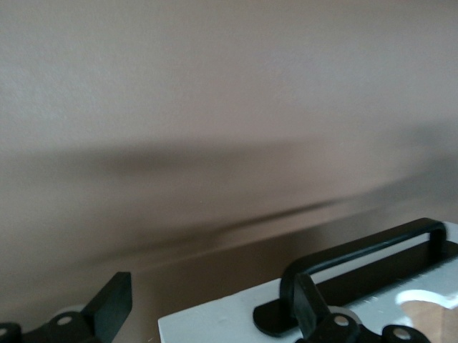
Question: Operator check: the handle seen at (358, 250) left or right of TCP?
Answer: right

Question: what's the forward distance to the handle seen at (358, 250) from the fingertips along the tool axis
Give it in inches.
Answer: 1.5

